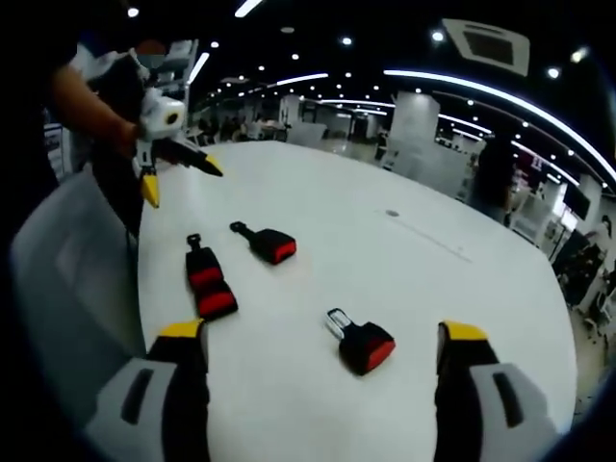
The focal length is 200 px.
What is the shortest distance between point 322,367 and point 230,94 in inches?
250.46

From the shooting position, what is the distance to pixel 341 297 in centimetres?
26.9

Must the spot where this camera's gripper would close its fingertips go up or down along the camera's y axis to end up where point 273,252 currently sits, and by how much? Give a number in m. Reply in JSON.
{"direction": "up", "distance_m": 0.037}

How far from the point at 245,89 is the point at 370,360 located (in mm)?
6507

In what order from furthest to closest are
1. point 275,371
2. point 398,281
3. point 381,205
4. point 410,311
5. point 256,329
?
point 381,205
point 398,281
point 410,311
point 256,329
point 275,371

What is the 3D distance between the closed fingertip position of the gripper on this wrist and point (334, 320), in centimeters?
11.1

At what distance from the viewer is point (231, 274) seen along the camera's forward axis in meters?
0.279

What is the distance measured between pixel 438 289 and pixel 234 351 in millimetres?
324

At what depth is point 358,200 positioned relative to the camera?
607 mm

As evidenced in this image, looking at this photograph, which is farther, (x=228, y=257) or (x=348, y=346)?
(x=228, y=257)

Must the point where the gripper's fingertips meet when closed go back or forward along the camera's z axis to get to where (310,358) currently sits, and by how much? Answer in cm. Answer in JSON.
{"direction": "forward", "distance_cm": 6.2}

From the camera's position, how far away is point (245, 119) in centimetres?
492.5

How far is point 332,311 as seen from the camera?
0.237 metres

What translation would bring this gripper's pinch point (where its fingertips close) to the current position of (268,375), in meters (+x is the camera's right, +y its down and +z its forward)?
(-0.050, 0.076, 0.038)

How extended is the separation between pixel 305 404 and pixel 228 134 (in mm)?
5752

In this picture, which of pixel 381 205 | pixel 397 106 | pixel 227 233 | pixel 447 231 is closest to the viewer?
pixel 227 233

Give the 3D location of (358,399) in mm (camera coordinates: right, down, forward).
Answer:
(43, 160, 148)

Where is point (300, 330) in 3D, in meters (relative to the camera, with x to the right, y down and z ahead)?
(-0.016, 0.109, 0.217)

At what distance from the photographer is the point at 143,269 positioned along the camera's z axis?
247 mm

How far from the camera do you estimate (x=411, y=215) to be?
22.38 inches

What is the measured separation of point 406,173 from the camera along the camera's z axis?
117.0cm

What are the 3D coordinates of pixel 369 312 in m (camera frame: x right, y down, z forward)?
(0.072, 0.101, 0.250)

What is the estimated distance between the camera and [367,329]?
19.6cm

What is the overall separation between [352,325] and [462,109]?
5.278 meters

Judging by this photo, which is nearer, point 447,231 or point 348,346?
point 348,346

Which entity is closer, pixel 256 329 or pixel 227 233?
pixel 256 329

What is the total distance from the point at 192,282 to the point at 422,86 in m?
5.113
